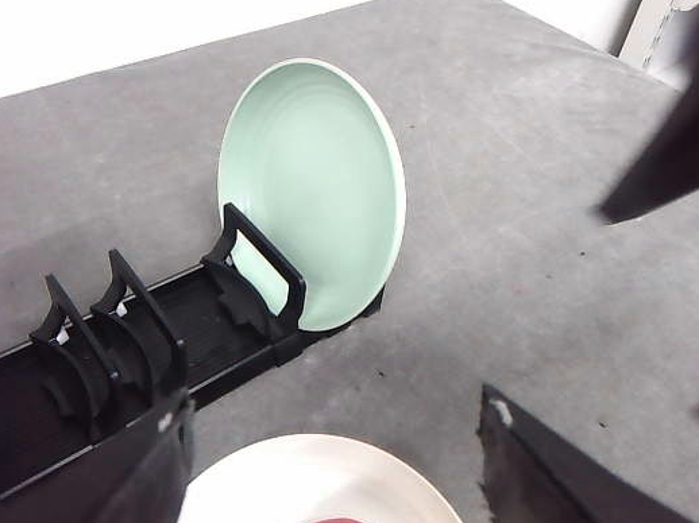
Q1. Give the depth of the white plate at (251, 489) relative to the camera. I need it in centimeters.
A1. 39.1 cm.

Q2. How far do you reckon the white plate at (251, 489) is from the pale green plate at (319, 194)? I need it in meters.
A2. 0.221 m.

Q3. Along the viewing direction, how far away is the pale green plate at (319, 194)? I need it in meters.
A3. 0.481 m.

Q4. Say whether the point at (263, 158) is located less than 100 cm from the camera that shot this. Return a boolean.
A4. True

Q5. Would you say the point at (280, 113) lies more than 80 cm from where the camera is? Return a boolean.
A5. False

